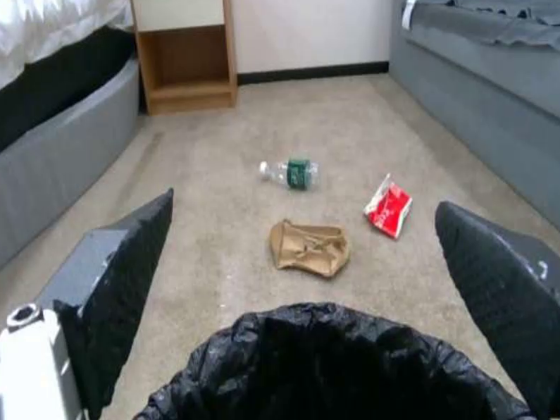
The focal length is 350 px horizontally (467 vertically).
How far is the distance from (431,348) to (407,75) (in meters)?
1.54

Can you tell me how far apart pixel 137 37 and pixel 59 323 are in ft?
5.14

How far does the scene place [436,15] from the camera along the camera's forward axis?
48.72 inches

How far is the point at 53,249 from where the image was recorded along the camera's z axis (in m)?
0.82

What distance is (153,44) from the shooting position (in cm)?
162.3

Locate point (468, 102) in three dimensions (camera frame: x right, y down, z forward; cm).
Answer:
(59.5, -25.5, 108.4)

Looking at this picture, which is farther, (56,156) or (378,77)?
(378,77)

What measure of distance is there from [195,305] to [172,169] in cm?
55.2

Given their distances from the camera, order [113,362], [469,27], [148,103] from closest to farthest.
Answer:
[113,362] → [469,27] → [148,103]

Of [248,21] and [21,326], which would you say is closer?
[21,326]

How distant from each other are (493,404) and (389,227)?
620 millimetres

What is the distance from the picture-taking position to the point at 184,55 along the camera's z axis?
175.7 centimetres

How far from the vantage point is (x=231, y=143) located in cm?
126.7

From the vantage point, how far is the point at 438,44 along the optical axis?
4.016 ft

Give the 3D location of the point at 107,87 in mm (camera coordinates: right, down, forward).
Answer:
(-590, -313, 1165)

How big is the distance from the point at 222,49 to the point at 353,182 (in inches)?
42.40

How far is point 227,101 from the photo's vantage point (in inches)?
62.04

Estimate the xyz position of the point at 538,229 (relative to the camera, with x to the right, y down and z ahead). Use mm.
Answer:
(597, 34, 789)

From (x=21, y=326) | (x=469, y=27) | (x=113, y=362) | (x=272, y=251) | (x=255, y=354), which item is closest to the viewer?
(x=21, y=326)

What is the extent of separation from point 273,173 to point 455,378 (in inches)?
32.64

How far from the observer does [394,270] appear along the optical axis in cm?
70.8

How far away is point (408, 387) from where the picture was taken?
8.60 inches

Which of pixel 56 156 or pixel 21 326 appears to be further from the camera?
pixel 56 156
